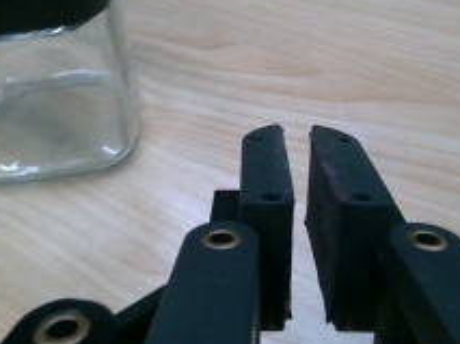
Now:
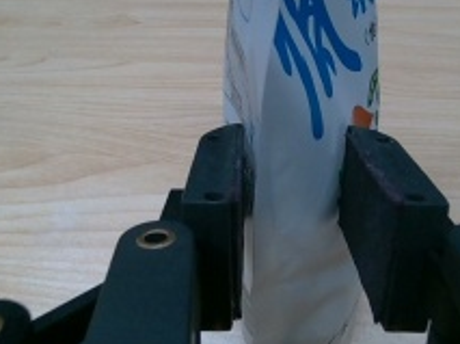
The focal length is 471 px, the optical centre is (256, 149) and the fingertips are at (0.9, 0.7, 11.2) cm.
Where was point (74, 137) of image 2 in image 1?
[339, 57]
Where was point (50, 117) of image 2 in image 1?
[307, 31]
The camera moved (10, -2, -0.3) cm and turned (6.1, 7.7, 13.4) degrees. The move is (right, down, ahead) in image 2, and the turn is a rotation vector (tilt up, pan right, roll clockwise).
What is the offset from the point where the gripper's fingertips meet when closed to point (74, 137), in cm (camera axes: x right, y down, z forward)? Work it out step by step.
Same point in image 1: (339, 57)
Lens distortion: small
Without the rotation = (339, 57) rotated by (-6.1, -7.7, -13.4) degrees = (257, 100)
Disparity in x = 257 − 74 = 183 px
Pixels from centre = 257 − 256 = 1 px
Depth = (focal length × move right − pixels from centre × move ahead) / disparity = (471 × 10 − 1 × (-0.3)) / 183 = (4710 − (-0.3)) / 183 = 4710.3 / 183 = 25.7 cm
Right of the camera = (x − centre x) × depth / focal length = (74 − 256) × 25.7 / 471 = -9.9 cm
Down from the camera = (y − centre y) × depth / focal length = (137 − 149) × 25.7 / 471 = -0.7 cm
From the fingertips = (right, down, depth) − fingertips = (-9.9, -0.7, 25.7) − (0.9, 0.7, 11.2) = (-10.8, -1.4, 14.5) cm
Is that point where the fingertips would close? no
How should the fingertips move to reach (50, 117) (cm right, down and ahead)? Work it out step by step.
Same point in image 1: (307, 31)
Lens distortion: small
Without the rotation = (307, 31) rotated by (-6.1, -7.7, -13.4) degrees = (221, 82)
Disparity in x = 221 − 50 = 171 px
Pixels from centre = 221 − 256 = -35 px
Depth = (focal length × move right − pixels from centre × move ahead) / disparity = (471 × 10 − (-35) × (-0.3)) / 171 = (4710 − 10.5) / 171 = 4699.5 / 171 = 27.5 cm
Right of the camera = (x − centre x) × depth / focal length = (50 − 256) × 27.5 / 471 = -12.0 cm
Down from the camera = (y − centre y) × depth / focal length = (117 − 149) × 27.5 / 471 = -1.9 cm
From the fingertips = (right, down, depth) − fingertips = (-12.0, -1.9, 27.5) − (0.9, 0.7, 11.2) = (-12.9, -2.6, 16.3) cm
Is that point where the fingertips would close? no
